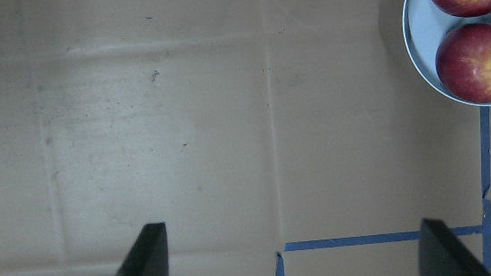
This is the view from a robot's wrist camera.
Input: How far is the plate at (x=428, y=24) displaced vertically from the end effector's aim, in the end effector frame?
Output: Go 9.3 centimetres up.
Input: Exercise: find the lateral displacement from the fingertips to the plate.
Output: It's 16.3 centimetres right.
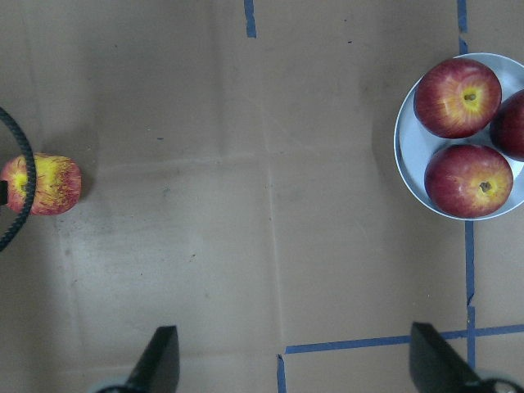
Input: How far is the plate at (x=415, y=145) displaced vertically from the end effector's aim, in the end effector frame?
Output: Go 9.1 centimetres up.
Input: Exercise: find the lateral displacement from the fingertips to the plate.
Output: It's 16.0 centimetres right.
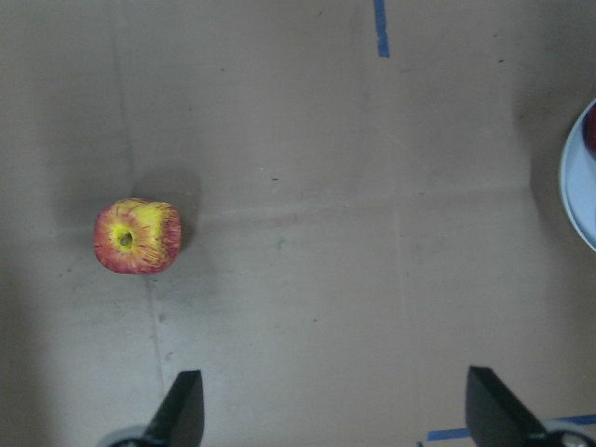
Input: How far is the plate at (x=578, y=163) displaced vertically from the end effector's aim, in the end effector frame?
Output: Go 9.2 centimetres up.
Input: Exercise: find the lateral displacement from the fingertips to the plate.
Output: It's 24.8 centimetres right.
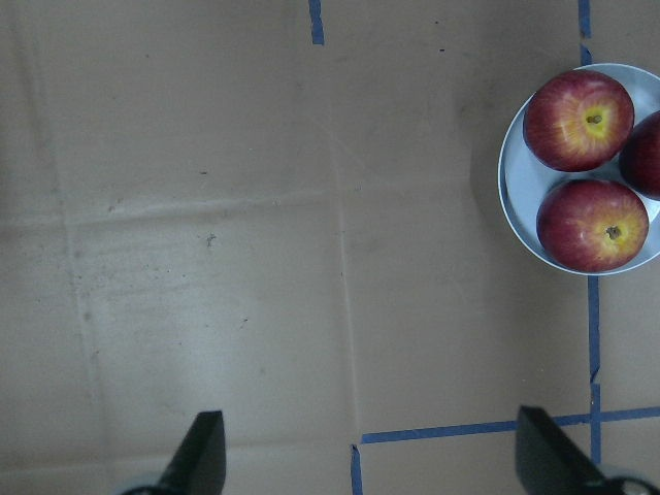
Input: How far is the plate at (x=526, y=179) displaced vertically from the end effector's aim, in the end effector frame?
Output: Go 9.4 centimetres up.
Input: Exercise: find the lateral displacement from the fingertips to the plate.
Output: It's 16.2 centimetres right.
